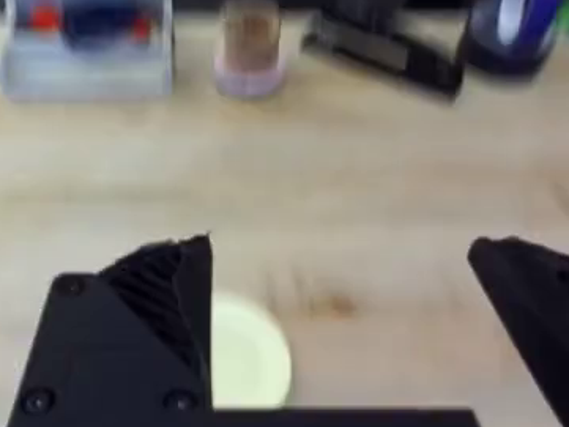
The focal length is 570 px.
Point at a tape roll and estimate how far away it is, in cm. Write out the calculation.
Position in the image: (511, 62)
Edges: (468, 22), (543, 65)
Size in pixels = √((543 - 468)² + (65 - 22)²) = 86 px
True size ≈ 9.2 cm
Distance from the camera = focal length × true size / size in pixels = 570 × 9.2 / 86 = 61.0 cm
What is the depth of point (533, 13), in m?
0.57
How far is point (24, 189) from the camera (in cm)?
54.2
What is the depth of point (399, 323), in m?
0.47
